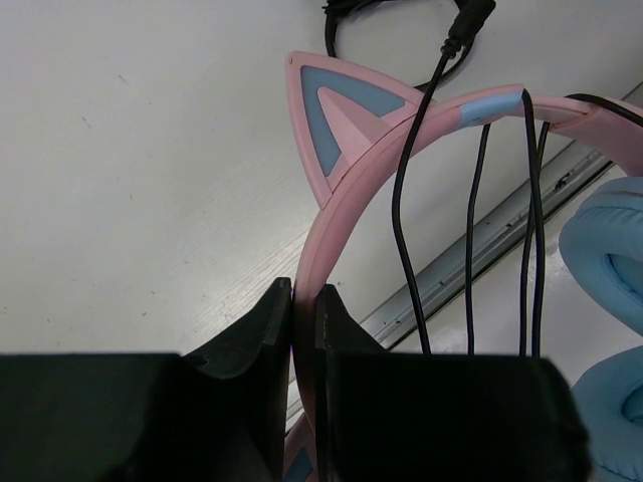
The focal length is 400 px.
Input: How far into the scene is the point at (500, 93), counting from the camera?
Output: 0.131 m
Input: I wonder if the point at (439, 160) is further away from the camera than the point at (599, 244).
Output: yes
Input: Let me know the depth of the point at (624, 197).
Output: 0.147 m
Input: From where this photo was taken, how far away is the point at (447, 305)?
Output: 0.404 m
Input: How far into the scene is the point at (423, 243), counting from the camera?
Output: 0.408 m
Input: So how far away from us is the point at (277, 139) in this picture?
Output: 0.422 m
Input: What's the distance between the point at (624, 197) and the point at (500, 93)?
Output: 0.065 m
